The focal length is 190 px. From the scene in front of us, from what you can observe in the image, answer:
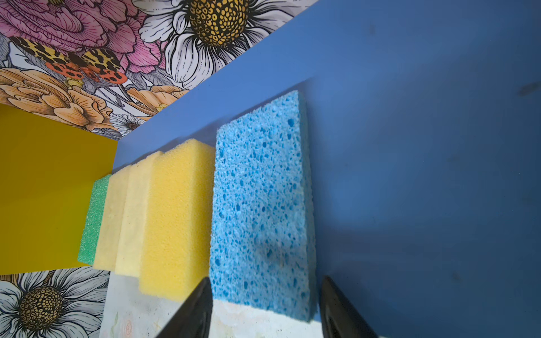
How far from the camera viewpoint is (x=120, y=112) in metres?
0.494

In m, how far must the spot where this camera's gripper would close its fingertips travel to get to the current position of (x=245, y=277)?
0.018

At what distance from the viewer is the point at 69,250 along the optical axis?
0.908ft

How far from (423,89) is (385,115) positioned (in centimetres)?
1.8

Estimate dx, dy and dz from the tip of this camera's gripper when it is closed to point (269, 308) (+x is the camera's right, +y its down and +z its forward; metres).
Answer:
(0.003, 0.013, 0.005)

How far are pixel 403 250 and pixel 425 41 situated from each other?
0.097 metres

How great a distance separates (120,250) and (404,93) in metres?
0.274

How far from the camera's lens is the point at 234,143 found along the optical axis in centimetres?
13.4

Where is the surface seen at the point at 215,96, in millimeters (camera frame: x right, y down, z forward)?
(-50, -79, 192)

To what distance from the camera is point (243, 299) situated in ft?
0.353

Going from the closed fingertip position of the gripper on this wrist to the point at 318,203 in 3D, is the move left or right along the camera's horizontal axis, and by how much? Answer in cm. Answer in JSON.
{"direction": "right", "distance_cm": 3.2}

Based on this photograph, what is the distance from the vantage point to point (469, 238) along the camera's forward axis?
0.242 feet

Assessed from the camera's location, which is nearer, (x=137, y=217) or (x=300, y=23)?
(x=300, y=23)

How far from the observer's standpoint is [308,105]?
12.7 centimetres

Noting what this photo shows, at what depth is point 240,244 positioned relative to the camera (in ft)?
0.376

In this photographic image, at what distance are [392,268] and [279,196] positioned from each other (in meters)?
0.061

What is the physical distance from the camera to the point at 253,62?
16.8 cm

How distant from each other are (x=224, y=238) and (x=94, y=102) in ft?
1.806

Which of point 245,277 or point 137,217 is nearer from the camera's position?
point 245,277

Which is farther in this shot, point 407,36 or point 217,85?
point 217,85

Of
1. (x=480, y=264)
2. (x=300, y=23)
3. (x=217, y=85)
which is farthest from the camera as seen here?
(x=217, y=85)

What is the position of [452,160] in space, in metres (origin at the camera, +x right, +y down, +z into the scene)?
(0.080, -0.008, 0.081)

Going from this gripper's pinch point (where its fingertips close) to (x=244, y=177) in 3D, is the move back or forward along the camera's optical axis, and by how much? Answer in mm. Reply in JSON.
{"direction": "forward", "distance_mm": 29}

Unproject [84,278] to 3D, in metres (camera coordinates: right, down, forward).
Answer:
(-0.558, 0.287, 0.583)

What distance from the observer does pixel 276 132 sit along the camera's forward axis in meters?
0.117

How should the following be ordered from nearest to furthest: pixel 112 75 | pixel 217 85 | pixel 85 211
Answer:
1. pixel 217 85
2. pixel 85 211
3. pixel 112 75

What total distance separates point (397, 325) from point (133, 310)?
60.9cm
